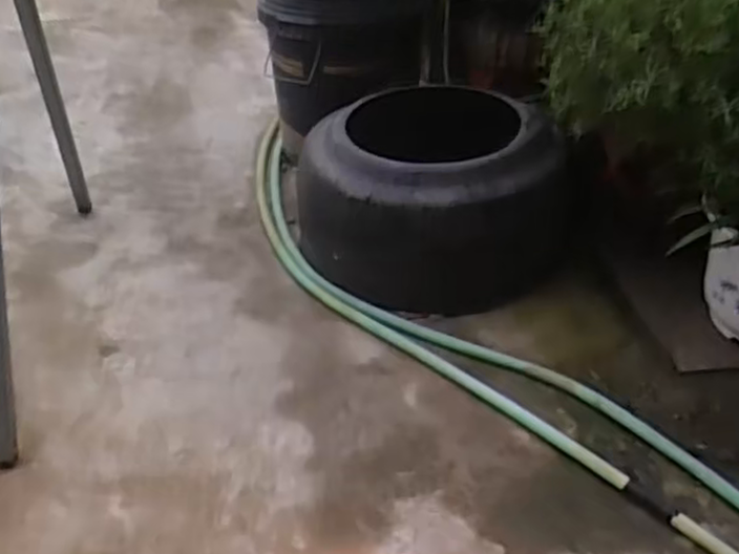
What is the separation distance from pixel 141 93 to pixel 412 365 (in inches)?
54.29

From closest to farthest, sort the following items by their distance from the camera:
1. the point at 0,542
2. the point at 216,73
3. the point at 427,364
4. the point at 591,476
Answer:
the point at 0,542, the point at 591,476, the point at 427,364, the point at 216,73

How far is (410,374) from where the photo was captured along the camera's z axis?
120.5 centimetres

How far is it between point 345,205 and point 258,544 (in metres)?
0.572

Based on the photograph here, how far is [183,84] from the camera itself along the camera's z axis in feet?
7.495

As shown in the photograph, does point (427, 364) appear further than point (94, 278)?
No

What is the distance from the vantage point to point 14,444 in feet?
3.426

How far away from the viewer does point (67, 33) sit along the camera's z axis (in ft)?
8.215

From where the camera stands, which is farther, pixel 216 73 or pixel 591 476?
pixel 216 73

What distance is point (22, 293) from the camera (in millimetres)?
1373

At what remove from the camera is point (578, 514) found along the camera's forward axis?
98.6cm

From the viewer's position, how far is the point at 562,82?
1.177m

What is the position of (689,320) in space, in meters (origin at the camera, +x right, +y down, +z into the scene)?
(0.525, 0.072, 1.244)

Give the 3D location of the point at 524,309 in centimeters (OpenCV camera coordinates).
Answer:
(27.0, 5.6, 133.5)

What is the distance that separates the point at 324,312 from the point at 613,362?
1.594 ft

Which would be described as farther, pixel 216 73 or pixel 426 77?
pixel 216 73

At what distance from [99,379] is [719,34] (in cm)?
102.8

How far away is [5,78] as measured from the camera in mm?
2220

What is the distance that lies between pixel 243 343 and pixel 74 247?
0.453 meters

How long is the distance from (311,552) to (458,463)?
23.8 cm

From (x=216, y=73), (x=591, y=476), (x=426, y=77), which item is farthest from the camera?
(x=216, y=73)

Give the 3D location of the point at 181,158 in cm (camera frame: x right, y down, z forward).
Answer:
(-43.3, -27.2, 180.4)

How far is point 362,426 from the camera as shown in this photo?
1111 millimetres
